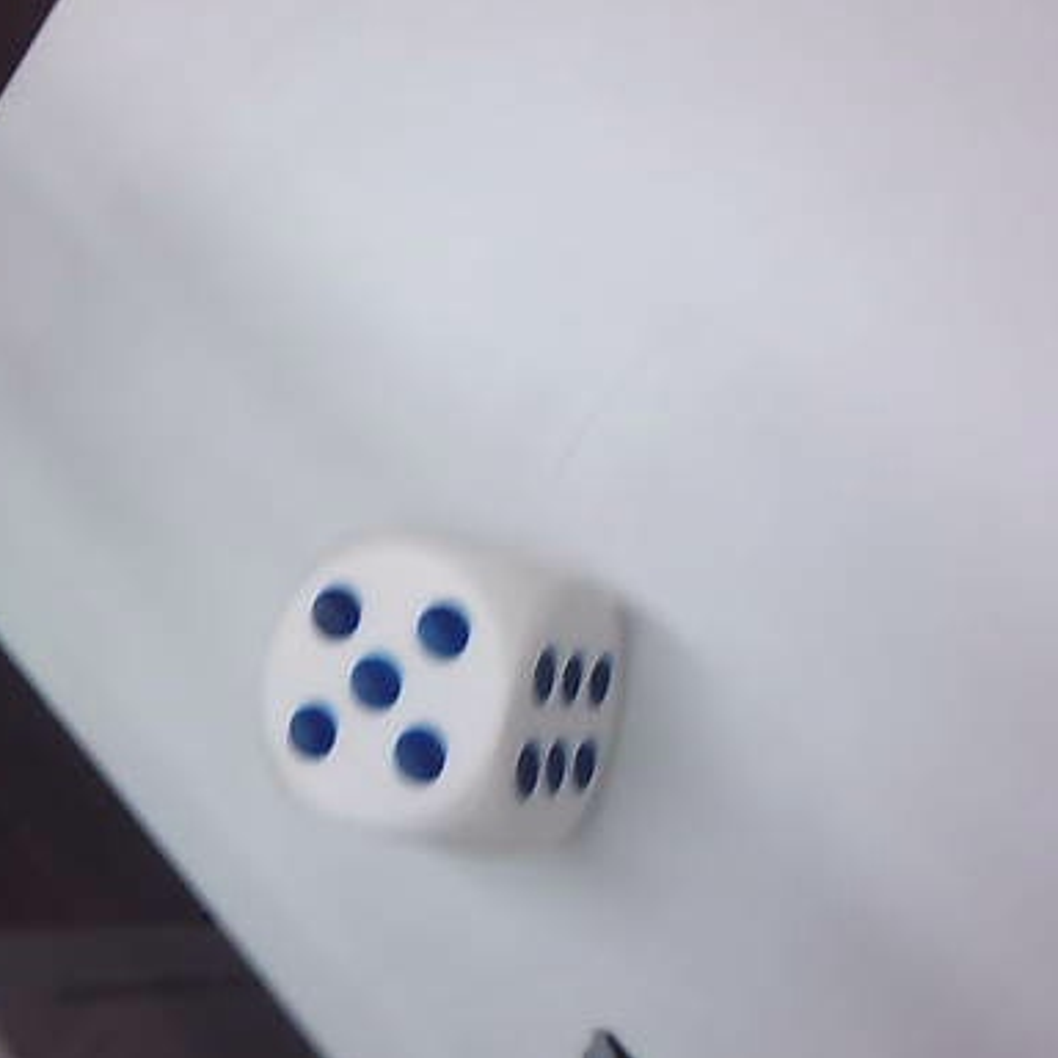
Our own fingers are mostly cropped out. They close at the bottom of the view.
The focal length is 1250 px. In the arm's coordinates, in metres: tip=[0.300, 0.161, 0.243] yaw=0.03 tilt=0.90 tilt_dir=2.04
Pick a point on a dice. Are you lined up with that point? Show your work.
Dice: at (444, 676)
Spot straight below the gripper: (868, 926)
Error right in the image ≈ -0.078 m
Error up in the image ≈ 0.059 m
Image right, in the arm's axes = (cos(yaw), sin(yaw)) = (cos(0.03), sin(0.03)) = (1.000, 0.030)
Image up, in the arm's axes = (-sin(yaw), cos(yaw)) = (-0.030, 1.000)
Move = error right × image right + error up × image up = -0.078 × (1.000, 0.030) + 0.059 × (-0.030, 1.000) = (-0.080, 0.057) m
Target = tip + move = (0.300, 0.161) + (-0.080, 0.057) = (0.220, 0.218) m
Length of the move = √((-0.080)² + 0.057²) = 0.098 m
Lined up (within 0.02 m)? 0.098 ≥ 0.02, so no
